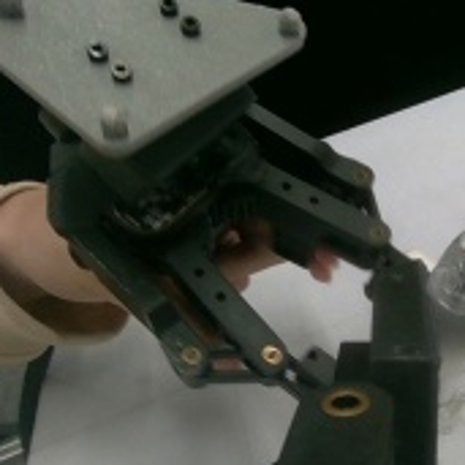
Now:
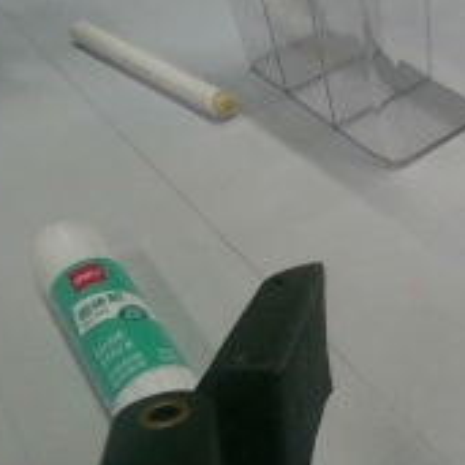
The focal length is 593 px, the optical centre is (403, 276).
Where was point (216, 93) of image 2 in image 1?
out of view
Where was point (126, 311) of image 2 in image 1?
out of view
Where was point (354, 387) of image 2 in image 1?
out of view
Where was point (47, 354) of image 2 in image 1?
out of view
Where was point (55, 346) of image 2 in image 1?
out of view
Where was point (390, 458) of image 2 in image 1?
out of view
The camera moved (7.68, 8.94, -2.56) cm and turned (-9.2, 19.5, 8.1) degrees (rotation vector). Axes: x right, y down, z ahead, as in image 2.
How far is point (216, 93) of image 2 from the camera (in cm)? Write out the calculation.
Match in image 1: out of view, so can't triangulate
Estimated depth ≈ 28.2 cm
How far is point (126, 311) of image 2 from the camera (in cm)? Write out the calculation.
Match in image 1: out of view, so can't triangulate
Estimated depth ≈ 18.1 cm
